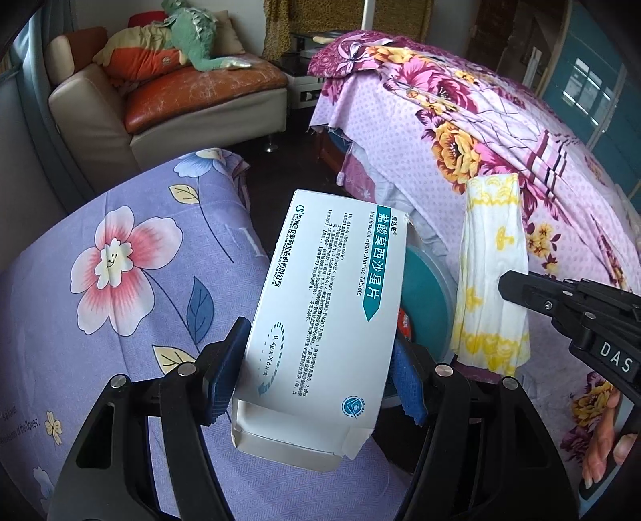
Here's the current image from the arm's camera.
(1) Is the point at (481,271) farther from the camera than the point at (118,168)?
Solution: No.
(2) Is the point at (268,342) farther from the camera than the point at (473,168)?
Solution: No.
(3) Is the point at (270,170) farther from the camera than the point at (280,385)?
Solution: Yes.
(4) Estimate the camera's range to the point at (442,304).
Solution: 29 cm.
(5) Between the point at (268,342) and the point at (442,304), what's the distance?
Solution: 27 cm.
